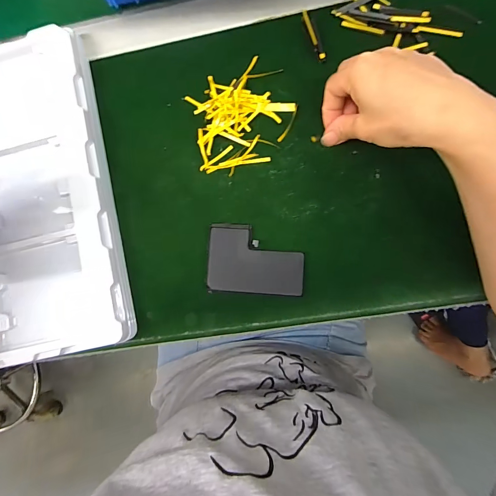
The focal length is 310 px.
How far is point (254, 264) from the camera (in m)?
0.289
